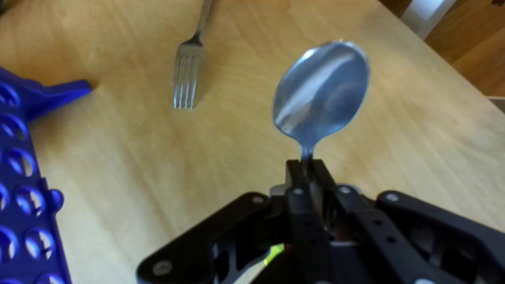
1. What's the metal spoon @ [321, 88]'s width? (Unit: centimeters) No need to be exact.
5 centimeters
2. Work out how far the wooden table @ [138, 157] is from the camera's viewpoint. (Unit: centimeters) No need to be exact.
30 centimeters
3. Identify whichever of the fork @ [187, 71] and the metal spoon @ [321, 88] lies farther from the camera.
The fork
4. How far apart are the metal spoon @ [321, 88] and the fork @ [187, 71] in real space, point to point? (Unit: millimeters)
207 millimeters
